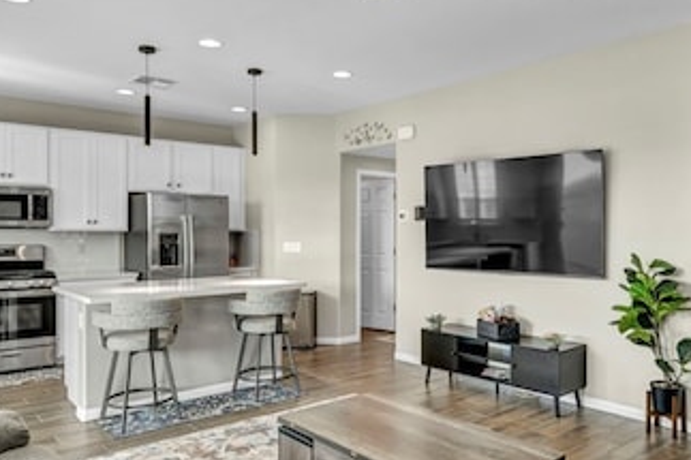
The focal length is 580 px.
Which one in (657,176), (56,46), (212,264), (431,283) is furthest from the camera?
(212,264)

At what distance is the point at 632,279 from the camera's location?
3810 millimetres

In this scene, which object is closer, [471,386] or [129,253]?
[471,386]

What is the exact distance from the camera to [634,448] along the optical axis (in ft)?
11.3

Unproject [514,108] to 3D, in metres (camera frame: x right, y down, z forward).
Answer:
(1.45, -1.03, 4.84)

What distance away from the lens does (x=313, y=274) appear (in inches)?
273

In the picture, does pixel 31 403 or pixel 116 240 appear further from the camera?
pixel 116 240

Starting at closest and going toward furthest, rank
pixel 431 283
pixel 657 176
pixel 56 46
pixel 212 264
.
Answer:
pixel 657 176 → pixel 56 46 → pixel 431 283 → pixel 212 264

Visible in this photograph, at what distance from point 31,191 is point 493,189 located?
454 centimetres

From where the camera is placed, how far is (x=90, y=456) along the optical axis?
3596 millimetres

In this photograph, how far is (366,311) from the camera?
8.11 meters

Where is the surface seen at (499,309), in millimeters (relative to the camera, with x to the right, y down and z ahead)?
(1336, 680, 4896)

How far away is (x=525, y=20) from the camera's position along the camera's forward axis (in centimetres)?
372

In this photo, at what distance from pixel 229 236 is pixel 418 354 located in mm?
2917

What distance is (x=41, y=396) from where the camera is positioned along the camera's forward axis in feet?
16.1

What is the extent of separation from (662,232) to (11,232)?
20.0 feet

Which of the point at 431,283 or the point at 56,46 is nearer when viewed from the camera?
the point at 56,46

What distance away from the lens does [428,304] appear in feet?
18.5

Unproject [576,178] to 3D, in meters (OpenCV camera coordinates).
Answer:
(1.76, -0.39, 4.27)

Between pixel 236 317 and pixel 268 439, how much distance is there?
4.13 feet

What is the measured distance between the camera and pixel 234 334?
499cm

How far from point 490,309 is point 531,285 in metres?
0.41

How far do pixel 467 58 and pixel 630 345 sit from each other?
2509 millimetres
